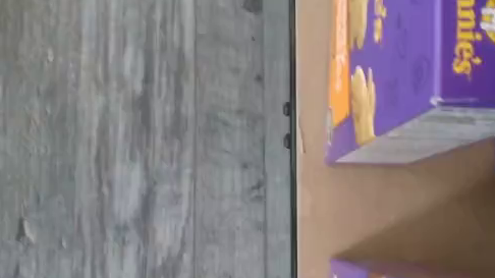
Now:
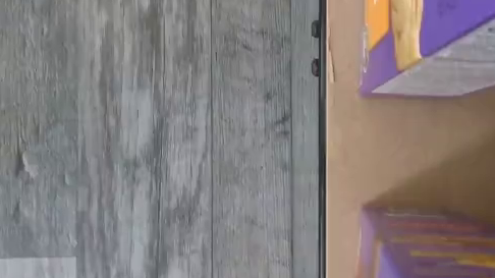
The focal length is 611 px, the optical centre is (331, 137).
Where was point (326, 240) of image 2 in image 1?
out of view
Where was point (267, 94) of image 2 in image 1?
[243, 163]
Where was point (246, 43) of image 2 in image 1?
[226, 121]
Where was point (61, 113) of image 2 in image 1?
[60, 184]
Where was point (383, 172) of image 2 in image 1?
[346, 229]
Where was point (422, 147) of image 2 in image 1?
[377, 207]
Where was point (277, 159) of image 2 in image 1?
[252, 220]
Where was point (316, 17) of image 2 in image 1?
[287, 99]
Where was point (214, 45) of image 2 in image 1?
[197, 123]
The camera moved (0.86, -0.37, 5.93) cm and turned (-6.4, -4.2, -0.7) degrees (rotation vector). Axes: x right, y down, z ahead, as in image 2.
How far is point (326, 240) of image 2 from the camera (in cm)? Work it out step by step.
Same point in image 1: out of view, so can't triangulate
Depth ≈ 30.3 cm
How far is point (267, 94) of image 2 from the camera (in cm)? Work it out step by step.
Same point in image 1: (243, 163)
Lens distortion: small
Corrected for the turn = (243, 163) rotated by (6.4, 4.2, 0.7) degrees = (288, 94)
Shift in x = 288 − 267 = 21 px
Pixels from centre = 288 − 331 = -43 px
Depth = (focal length × move right − pixels from centre × move ahead) / shift = (611 × 0.86 − (-43) × 5.93) / 21 = (525.46 − (-254.99)) / 21 = 780.45 / 21 = 37.2 cm
